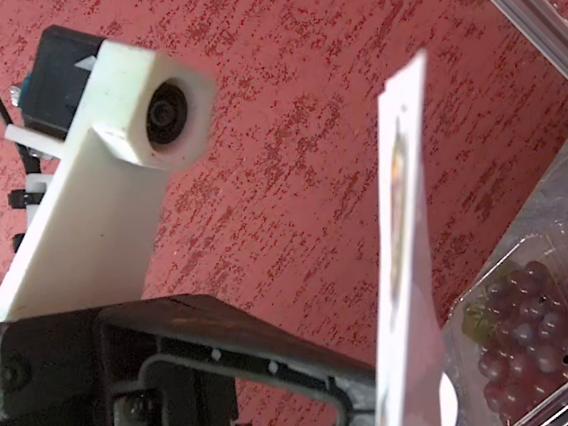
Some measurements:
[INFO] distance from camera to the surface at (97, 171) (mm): 167
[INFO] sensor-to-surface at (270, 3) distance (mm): 626
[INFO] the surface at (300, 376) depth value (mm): 140
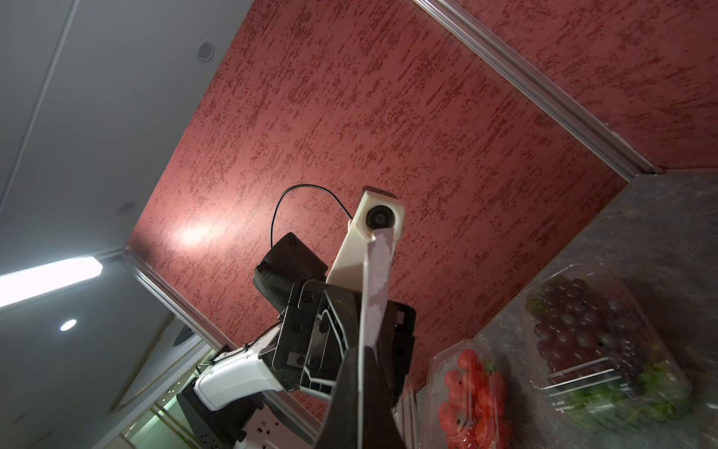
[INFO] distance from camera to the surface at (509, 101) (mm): 576
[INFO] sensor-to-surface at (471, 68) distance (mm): 578
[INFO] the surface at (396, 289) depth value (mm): 679
